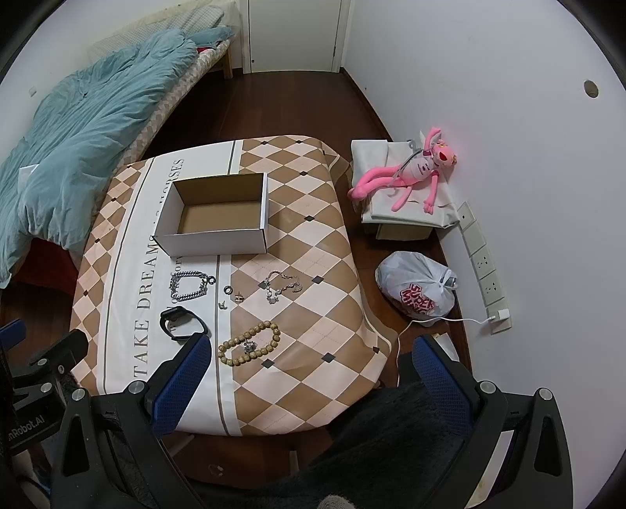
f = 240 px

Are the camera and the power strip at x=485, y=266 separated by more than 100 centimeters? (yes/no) No.
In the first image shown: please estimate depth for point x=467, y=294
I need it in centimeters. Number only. 70.2
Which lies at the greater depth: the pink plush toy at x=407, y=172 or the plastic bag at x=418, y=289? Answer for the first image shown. pink plush toy
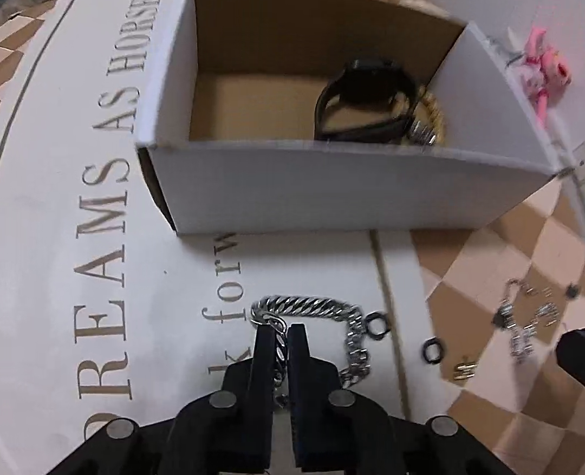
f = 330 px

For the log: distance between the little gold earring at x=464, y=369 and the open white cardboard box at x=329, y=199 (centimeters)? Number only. 11.5
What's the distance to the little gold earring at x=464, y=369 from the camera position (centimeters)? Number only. 14.8
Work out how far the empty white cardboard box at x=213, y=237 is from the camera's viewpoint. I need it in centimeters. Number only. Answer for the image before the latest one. 33.0
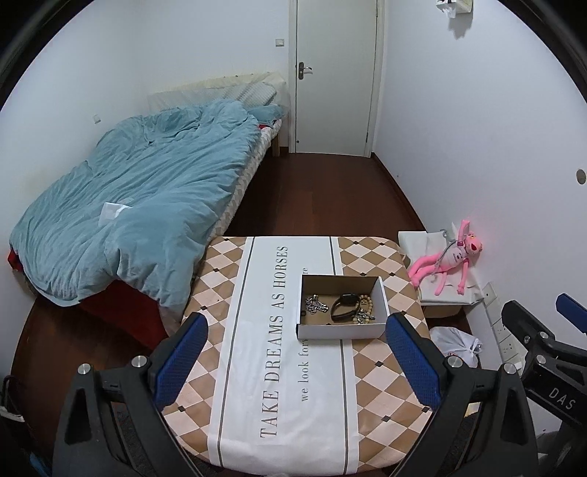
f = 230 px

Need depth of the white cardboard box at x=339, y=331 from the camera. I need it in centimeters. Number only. 40.3
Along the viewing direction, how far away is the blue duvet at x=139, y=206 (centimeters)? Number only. 48.5
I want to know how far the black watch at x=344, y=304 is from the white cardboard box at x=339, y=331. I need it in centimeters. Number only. 10.0
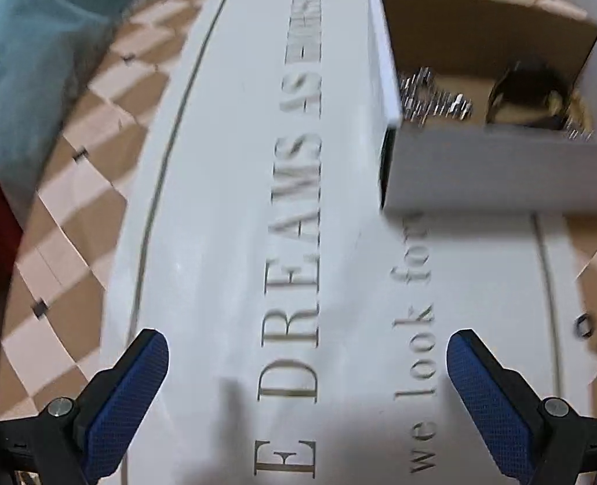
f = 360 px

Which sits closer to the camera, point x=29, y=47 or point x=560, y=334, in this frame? point x=560, y=334
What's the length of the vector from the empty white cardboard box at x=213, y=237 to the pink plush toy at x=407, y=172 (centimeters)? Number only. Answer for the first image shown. 73.8
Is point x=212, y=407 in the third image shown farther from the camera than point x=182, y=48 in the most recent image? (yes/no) Yes.
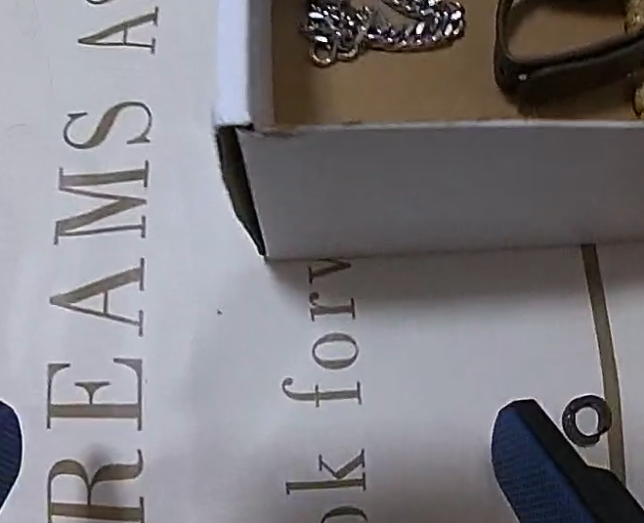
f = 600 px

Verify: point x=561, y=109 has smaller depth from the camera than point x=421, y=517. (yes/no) No.
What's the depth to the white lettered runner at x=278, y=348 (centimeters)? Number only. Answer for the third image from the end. 42.0
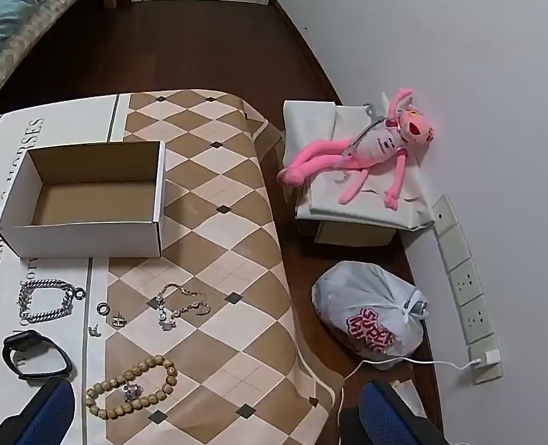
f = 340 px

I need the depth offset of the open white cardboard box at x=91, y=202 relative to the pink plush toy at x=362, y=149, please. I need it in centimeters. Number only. -49.2
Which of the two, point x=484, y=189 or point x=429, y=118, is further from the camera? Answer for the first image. point x=429, y=118
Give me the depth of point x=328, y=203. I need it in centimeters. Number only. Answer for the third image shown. 161.5
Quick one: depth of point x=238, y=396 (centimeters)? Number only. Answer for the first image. 28.7
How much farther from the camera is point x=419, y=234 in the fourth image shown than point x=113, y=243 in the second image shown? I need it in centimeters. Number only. 3.3
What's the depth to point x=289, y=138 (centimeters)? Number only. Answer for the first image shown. 52.9
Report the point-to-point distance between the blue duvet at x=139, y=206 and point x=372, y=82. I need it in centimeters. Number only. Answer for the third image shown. 230.5
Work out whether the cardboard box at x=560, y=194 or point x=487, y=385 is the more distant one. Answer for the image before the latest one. point x=487, y=385
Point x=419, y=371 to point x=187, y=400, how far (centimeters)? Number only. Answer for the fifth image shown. 5.9
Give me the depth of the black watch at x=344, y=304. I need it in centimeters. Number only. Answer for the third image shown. 49.4
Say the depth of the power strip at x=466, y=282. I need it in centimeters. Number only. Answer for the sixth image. 68.3
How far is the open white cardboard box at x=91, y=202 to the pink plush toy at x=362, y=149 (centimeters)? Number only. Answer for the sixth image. 69.3
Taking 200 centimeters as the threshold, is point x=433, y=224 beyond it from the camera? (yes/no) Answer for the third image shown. No.
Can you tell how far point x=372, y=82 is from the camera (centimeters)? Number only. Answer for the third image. 170.2
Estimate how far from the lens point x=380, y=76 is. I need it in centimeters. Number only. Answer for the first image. 109.1
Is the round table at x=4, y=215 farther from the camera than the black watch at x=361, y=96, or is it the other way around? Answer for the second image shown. black watch
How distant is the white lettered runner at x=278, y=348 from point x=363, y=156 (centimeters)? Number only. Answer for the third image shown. 241.8
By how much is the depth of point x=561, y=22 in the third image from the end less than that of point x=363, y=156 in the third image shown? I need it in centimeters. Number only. 217.3
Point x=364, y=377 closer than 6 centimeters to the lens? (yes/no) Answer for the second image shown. No.
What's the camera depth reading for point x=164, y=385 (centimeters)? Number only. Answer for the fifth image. 14.6
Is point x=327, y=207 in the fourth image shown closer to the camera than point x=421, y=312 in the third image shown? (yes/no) Yes.
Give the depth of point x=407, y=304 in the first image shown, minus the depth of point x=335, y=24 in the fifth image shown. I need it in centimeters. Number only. 50.0
